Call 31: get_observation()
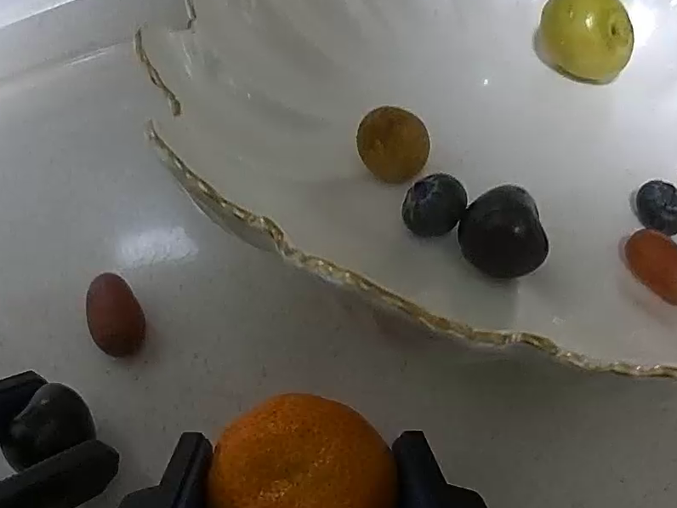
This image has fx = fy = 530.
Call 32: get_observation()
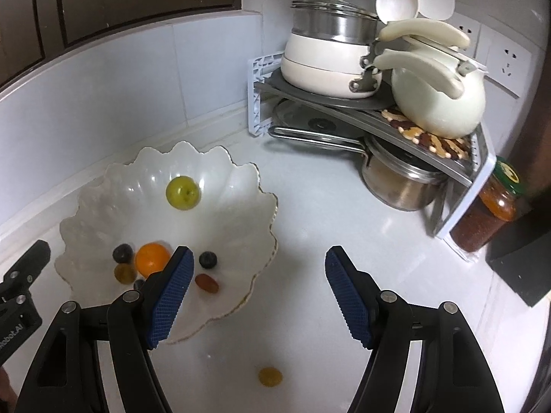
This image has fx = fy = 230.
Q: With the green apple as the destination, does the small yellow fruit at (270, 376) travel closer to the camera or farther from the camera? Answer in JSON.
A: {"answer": "farther"}
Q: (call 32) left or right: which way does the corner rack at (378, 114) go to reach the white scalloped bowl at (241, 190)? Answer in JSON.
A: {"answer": "left"}
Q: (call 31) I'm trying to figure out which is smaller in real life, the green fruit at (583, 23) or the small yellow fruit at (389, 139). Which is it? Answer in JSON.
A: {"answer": "small yellow fruit"}
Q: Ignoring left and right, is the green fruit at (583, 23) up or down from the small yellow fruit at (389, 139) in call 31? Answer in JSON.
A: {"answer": "up"}
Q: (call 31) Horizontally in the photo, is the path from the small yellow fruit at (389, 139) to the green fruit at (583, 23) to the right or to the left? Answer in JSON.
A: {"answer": "right"}
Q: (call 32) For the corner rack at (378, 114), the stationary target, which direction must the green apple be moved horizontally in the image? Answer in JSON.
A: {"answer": "right"}
